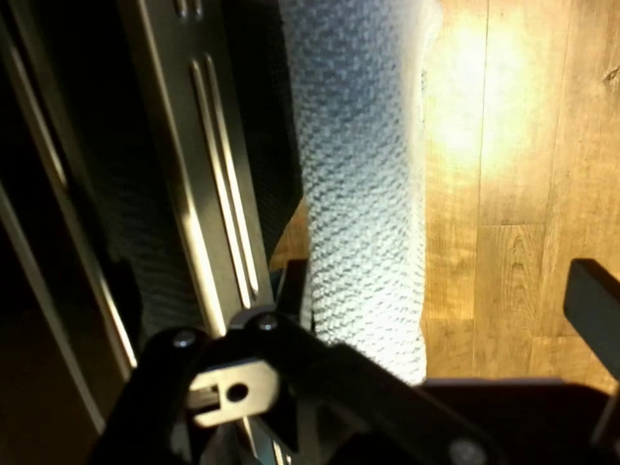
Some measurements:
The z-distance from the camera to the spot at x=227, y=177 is 18.9 centimeters.
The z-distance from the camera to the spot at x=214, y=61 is 18.2 centimeters.
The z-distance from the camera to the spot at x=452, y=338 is 122.6 centimeters.
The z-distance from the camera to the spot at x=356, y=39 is 14.2 centimeters.
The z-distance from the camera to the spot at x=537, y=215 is 103.6 centimeters.
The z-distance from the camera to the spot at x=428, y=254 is 112.5 centimeters.
